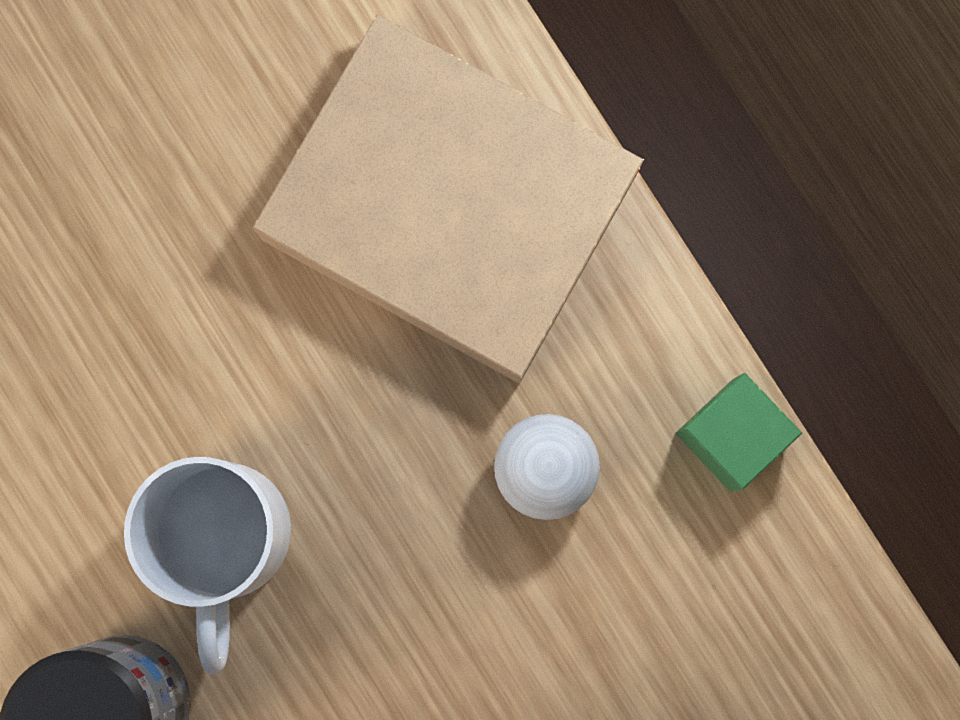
is pixel [658, 183] more distant from the lens than the box at [447, 198]
[A] Yes
[B] No
Answer:
[A]
The mug at [207, 541] is how far from the camera?
[A] 0.865 meters
[B] 1.499 meters
Answer:
[A]
I need the actual distance from the mug at [207, 541] to the cube at [738, 433], not the on-screen one.
[A] 0.295 meters
[B] 1.576 meters
[C] 0.902 meters
[D] 0.516 meters
Answer:
[A]
